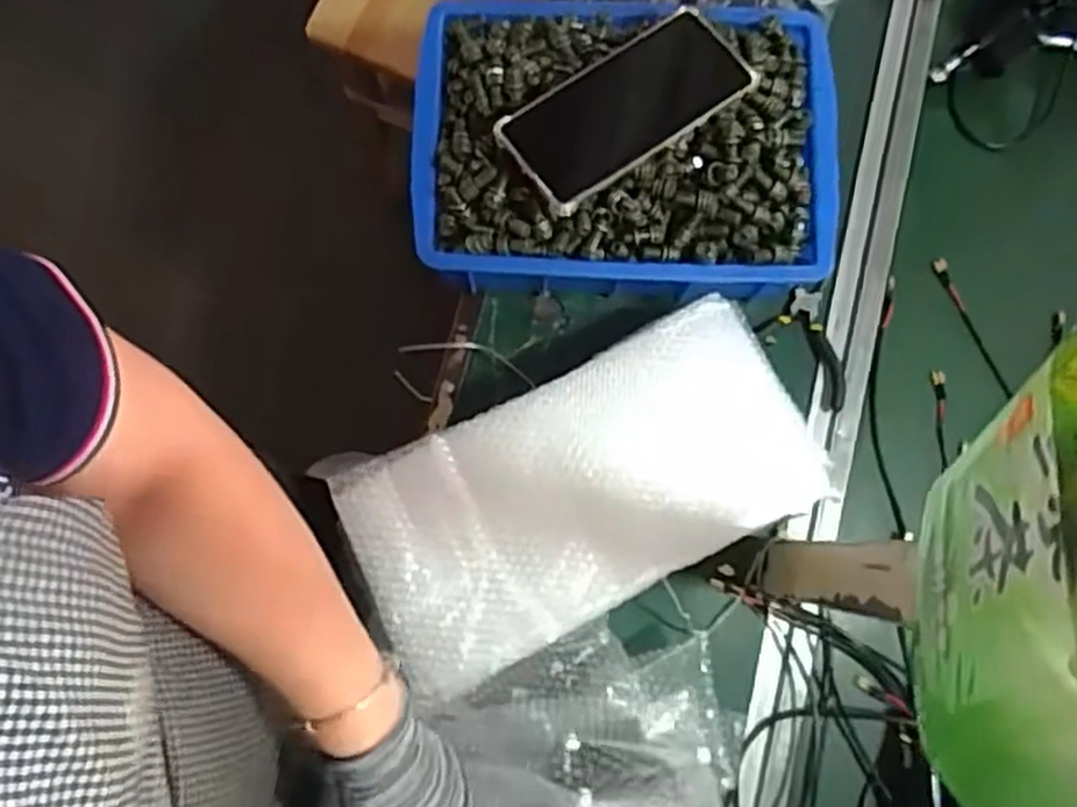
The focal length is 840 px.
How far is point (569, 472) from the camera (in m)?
0.537
